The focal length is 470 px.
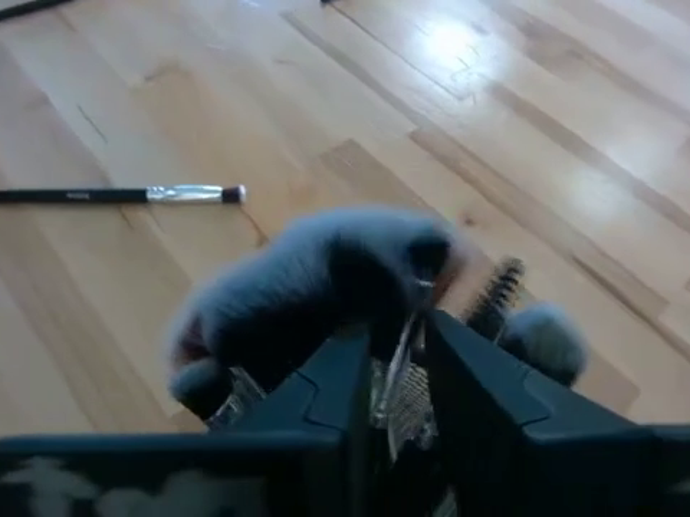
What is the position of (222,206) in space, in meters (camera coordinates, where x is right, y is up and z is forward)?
(-0.070, 0.030, 0.270)

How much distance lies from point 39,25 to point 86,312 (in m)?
0.24

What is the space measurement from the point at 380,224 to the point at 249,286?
30mm

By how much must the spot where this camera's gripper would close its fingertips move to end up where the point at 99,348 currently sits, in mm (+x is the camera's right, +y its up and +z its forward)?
(-129, -24, 113)

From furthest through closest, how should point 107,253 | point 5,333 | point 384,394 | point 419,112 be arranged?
point 419,112 → point 107,253 → point 5,333 → point 384,394

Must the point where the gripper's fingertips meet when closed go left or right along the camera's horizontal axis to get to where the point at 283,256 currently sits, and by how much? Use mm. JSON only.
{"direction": "left", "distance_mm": 27}

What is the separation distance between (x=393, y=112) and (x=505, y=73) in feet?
0.34

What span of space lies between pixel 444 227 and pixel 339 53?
0.554 ft

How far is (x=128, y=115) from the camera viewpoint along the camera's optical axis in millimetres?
300

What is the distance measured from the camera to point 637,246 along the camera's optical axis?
277mm

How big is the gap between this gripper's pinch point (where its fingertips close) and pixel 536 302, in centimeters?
16.9

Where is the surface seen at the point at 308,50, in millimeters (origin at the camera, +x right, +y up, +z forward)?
(-27, 155, 349)

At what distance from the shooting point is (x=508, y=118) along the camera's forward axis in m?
0.33

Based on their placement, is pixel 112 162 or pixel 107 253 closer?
pixel 107 253

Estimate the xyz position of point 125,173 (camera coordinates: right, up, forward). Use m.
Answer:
(-0.128, 0.050, 0.276)

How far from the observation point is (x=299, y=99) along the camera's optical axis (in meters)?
0.32

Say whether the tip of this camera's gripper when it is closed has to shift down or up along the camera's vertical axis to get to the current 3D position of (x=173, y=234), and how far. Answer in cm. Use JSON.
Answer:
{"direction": "up", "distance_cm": 3.1}

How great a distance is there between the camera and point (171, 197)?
0.879ft

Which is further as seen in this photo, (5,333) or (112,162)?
(112,162)

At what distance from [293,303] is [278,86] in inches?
10.57

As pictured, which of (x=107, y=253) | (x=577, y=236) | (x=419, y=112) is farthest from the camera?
(x=419, y=112)

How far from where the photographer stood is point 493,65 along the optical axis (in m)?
0.36

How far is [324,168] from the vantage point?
11.42 inches

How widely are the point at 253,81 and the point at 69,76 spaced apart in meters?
0.12

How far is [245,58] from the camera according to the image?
339mm

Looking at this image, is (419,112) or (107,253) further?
(419,112)

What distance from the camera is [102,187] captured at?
269 millimetres
